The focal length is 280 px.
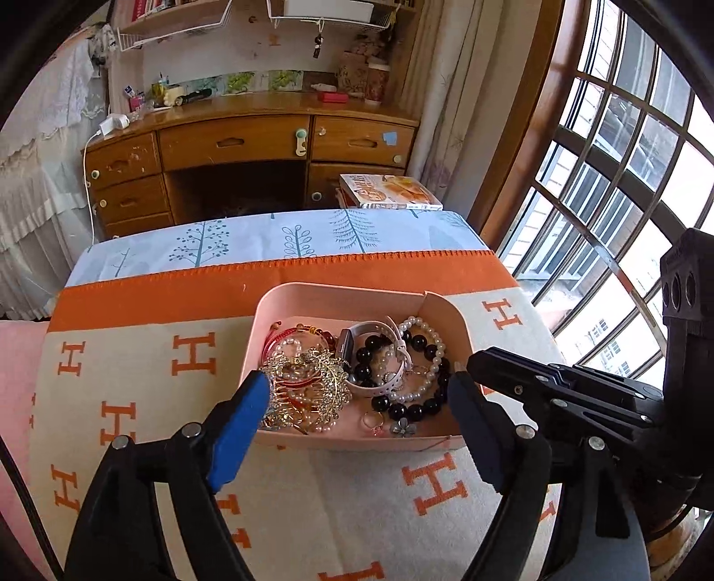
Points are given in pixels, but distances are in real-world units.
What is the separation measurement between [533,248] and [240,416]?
0.84 metres

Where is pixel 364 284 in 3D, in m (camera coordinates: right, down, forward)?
(0.010, -0.021, 0.305)

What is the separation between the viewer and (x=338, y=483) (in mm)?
172

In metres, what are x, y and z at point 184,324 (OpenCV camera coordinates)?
(-0.171, 0.021, 0.235)

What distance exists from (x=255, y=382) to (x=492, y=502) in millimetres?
221

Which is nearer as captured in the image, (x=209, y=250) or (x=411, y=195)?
(x=209, y=250)

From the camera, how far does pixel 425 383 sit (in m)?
0.23

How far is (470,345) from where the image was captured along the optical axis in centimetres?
21.2

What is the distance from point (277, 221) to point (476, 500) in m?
0.40

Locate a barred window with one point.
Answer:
[625, 179]

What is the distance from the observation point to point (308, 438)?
15.6 cm

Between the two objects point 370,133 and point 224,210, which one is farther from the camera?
point 224,210

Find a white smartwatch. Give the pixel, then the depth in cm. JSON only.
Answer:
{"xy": [379, 358], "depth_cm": 23.5}

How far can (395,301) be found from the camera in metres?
0.25

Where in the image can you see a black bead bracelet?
(415, 412)

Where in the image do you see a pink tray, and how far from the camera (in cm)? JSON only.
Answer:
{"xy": [335, 295], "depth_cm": 24.2}

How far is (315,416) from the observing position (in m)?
0.19

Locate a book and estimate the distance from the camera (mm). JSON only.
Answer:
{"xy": [388, 192], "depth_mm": 674}

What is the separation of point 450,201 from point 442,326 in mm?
796

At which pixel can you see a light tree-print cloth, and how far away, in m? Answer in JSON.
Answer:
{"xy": [277, 237], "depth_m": 0.342}

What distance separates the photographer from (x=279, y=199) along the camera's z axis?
3.638 feet

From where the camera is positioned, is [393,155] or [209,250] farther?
[393,155]

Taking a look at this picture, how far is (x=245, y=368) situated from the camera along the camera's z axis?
0.18m
